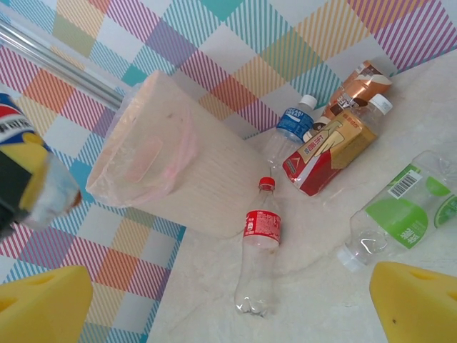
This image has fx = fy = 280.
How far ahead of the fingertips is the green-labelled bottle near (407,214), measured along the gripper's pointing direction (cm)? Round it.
17

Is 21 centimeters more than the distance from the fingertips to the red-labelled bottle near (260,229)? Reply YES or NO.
NO.

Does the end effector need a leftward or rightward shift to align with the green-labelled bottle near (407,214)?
right

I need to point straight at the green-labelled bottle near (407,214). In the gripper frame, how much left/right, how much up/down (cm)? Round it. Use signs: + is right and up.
[19, -10]

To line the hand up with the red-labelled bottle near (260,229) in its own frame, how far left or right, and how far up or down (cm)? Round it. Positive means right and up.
[6, -22]

